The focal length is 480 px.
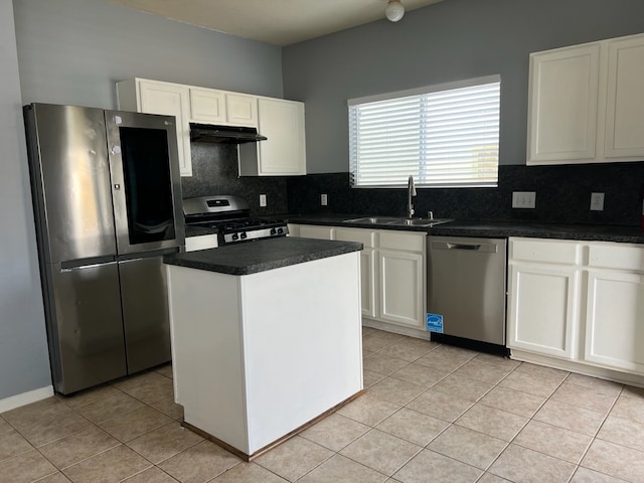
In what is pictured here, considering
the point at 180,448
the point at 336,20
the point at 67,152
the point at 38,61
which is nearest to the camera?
the point at 180,448

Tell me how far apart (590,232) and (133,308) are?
2953 mm

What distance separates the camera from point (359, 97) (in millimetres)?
4613

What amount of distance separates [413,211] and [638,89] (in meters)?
1.93

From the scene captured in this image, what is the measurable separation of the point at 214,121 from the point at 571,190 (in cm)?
293

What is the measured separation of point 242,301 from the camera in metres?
2.10

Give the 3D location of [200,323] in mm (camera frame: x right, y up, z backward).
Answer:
(-594, -401, -2326)

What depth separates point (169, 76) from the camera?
4176 millimetres

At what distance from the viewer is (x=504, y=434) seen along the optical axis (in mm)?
2383

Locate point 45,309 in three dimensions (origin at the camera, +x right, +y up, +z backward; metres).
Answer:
(-1.70, -0.42, -2.92)

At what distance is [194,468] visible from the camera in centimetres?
217

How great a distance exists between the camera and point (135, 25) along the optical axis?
154 inches

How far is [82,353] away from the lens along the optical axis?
2.96 meters

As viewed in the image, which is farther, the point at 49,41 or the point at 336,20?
the point at 336,20

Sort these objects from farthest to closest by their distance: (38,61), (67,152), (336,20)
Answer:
(336,20)
(38,61)
(67,152)

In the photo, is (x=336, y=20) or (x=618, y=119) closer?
(x=618, y=119)

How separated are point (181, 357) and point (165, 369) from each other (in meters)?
1.00

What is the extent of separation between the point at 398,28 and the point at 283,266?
298 cm

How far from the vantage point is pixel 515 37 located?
3.61 m

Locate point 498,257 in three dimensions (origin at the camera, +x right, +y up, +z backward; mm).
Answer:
(1201, -106, -3232)

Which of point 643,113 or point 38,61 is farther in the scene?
point 38,61

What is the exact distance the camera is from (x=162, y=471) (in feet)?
7.06

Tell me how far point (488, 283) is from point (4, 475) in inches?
116
